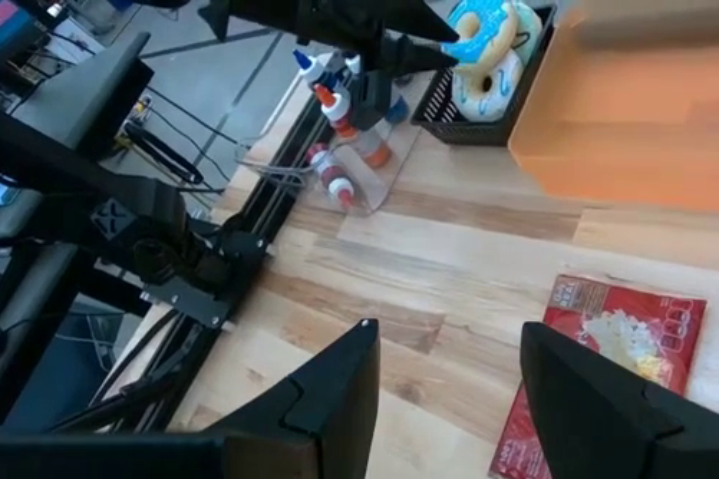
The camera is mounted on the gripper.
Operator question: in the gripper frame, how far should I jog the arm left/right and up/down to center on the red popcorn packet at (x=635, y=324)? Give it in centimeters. Right: 14.9 cm / down: 10.2 cm
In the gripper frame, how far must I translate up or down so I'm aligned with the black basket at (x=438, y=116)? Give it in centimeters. Up: 2.3 cm
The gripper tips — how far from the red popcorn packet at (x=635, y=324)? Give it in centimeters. 26.5 cm
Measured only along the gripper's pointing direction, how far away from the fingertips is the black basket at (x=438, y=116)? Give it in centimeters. 43.3 cm
